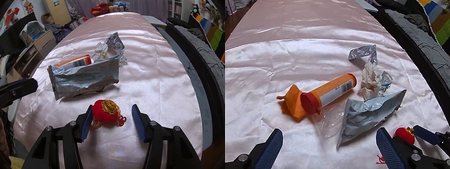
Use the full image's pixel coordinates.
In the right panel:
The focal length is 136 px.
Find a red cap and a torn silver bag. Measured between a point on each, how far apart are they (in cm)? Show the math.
Red cap: pixel (309, 104), depth ≈ 17.4 cm
Torn silver bag: pixel (365, 115), depth ≈ 16.3 cm
Gap in the image plane ≈ 7.2 cm
Depth gap = 17.4 − 16.3 = 1.1 cm
Distance = √(gap in the image plane² + depth gap²) = √(7.2² + 1.1²) = 7.3 cm
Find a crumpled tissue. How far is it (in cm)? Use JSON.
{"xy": [371, 79], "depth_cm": 21.8}
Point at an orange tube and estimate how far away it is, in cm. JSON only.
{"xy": [330, 93], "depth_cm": 18.7}
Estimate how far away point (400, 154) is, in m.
0.074
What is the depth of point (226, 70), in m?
0.219
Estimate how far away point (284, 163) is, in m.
0.152
